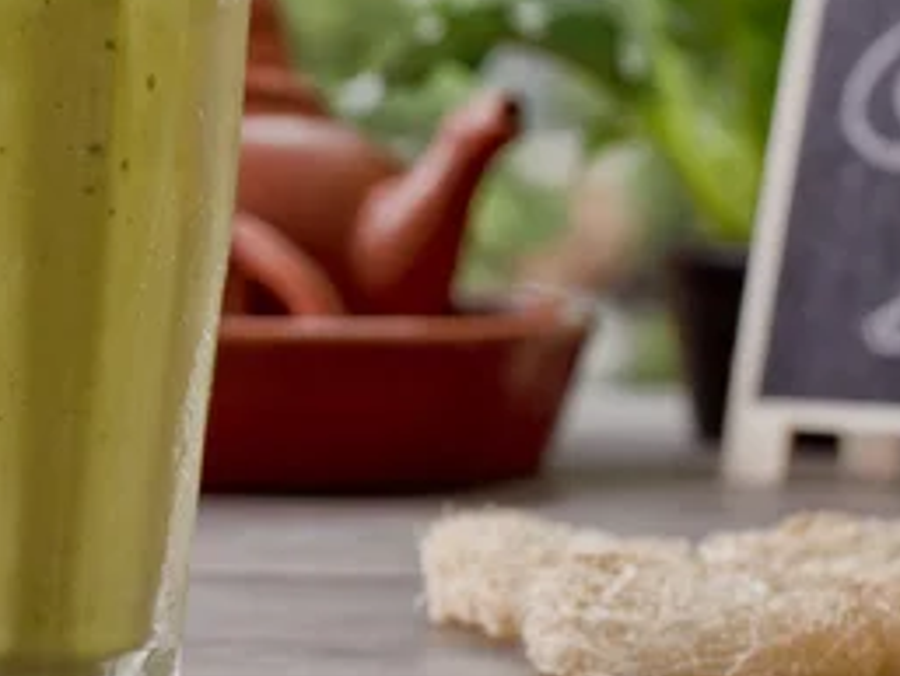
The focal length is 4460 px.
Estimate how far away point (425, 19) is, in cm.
108.0
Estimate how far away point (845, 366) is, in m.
0.981
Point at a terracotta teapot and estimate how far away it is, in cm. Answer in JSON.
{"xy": [348, 197], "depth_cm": 92.6}
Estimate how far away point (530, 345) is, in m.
0.884
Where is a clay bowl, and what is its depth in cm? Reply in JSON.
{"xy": [390, 397], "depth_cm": 86.9}
